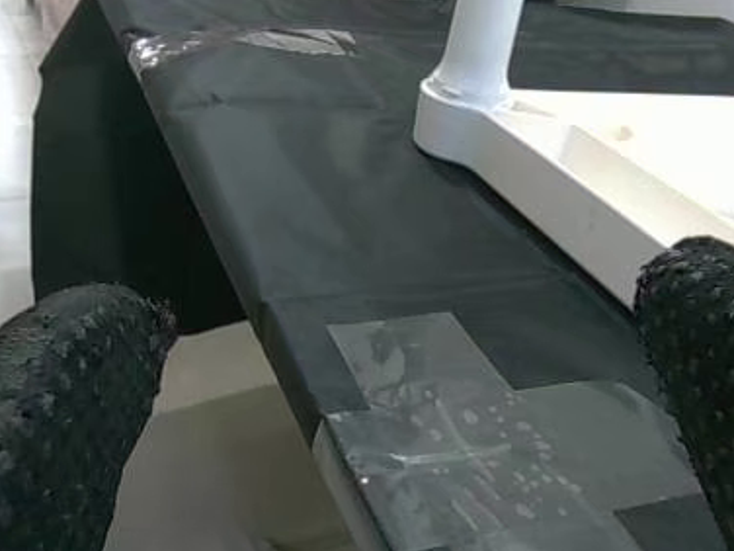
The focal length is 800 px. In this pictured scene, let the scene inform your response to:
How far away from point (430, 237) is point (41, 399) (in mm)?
305

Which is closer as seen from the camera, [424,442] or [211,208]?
[424,442]

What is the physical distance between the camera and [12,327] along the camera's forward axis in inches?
3.16

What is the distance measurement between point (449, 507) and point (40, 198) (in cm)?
73.6

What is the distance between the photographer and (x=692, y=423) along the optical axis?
0.091m

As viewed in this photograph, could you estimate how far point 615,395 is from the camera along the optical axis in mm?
285

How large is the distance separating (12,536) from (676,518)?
8.43 inches

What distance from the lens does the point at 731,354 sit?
0.084 m

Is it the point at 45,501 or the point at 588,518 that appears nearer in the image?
the point at 45,501

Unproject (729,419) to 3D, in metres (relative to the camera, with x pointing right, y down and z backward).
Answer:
(0.037, 0.015, -0.083)

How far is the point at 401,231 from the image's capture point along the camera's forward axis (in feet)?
1.207

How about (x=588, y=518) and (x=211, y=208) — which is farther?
(x=211, y=208)

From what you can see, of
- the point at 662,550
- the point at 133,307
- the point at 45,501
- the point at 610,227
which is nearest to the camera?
the point at 45,501

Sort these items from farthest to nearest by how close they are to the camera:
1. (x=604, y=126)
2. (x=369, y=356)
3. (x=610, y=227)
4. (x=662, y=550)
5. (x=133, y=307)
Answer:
(x=604, y=126) > (x=610, y=227) > (x=369, y=356) > (x=662, y=550) > (x=133, y=307)

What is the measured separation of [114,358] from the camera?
0.087 m

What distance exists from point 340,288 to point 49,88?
602 mm

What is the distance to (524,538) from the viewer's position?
0.221 m

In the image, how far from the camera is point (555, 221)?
0.386 metres

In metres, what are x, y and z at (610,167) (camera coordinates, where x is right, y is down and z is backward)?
(0.124, -0.056, -0.405)

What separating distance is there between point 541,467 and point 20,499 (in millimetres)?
202

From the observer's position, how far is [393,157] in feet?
1.453

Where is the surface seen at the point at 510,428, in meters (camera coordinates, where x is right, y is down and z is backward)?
(0.046, 0.049, -0.260)

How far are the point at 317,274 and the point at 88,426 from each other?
246mm
